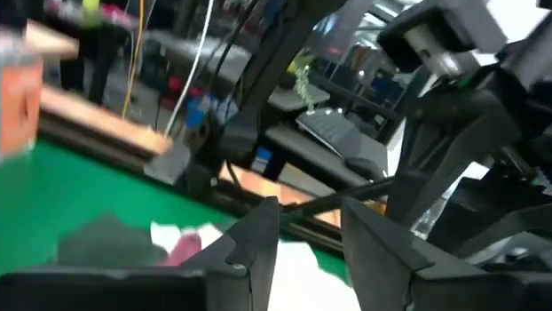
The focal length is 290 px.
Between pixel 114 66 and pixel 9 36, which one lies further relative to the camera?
pixel 114 66

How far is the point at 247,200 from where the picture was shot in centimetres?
50.5

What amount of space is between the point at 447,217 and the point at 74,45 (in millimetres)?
938

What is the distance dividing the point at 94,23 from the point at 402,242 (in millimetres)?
1795

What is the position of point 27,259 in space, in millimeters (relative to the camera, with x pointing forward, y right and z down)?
(281, -247, 103)

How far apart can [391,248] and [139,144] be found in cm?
53.3

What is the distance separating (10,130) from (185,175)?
22.9 centimetres

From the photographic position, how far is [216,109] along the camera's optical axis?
0.417 meters

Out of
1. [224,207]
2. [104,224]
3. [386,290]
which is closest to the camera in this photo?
[386,290]

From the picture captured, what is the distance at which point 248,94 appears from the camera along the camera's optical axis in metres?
0.403

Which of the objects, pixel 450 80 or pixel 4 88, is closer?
pixel 450 80

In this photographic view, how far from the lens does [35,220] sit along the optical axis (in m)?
0.320

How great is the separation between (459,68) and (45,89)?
688mm

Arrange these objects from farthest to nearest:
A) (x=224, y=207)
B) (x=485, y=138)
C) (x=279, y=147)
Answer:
(x=279, y=147) → (x=224, y=207) → (x=485, y=138)

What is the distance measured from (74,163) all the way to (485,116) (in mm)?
495

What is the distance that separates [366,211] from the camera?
8.9 cm

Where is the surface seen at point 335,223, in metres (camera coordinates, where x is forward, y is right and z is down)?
(0.567, 0.118, 0.134)

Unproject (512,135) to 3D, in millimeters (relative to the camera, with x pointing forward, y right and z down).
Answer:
(136, 113, -10)

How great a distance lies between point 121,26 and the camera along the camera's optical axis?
157.6 cm

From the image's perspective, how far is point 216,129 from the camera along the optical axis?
40.8 cm

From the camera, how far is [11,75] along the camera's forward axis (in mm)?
332

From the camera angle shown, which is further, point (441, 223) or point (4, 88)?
point (4, 88)

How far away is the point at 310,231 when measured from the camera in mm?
512
